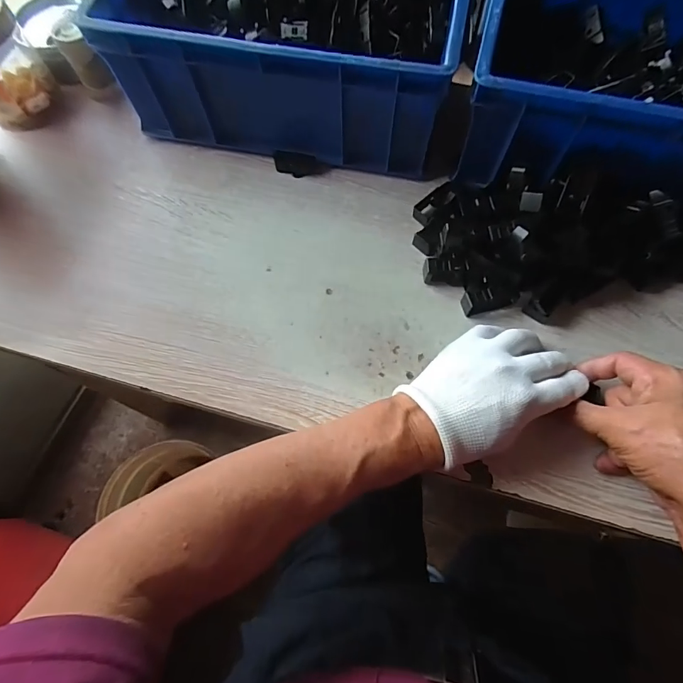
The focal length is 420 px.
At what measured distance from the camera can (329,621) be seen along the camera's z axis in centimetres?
39.1

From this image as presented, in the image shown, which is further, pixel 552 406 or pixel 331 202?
pixel 331 202

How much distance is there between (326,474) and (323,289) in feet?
0.619

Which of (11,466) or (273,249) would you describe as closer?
(273,249)

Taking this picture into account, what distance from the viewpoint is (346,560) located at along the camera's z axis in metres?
0.469

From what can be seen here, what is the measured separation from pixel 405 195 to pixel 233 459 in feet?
1.052

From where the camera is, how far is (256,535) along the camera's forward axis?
0.274 meters

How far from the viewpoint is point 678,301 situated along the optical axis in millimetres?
400

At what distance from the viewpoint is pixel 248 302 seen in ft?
1.333

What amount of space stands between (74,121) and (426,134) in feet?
1.393

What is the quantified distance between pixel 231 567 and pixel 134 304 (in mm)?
270

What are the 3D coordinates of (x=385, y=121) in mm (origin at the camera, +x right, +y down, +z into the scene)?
(42, -208, 394)

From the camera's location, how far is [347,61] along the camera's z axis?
0.347 meters

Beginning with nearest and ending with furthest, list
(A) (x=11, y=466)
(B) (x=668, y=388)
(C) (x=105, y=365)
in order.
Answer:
(B) (x=668, y=388) → (C) (x=105, y=365) → (A) (x=11, y=466)

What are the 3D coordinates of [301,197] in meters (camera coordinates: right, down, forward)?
(-0.044, -0.158, 0.456)

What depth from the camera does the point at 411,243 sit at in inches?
16.84

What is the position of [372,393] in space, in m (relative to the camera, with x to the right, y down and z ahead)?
(0.027, 0.046, 0.373)

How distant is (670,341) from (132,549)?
1.531ft

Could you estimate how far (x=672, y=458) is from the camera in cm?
27.4

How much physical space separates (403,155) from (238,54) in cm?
17.7

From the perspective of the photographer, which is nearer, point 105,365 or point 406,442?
point 406,442

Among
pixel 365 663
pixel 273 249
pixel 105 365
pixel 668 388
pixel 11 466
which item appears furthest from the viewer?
pixel 11 466

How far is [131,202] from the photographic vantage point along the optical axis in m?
0.454
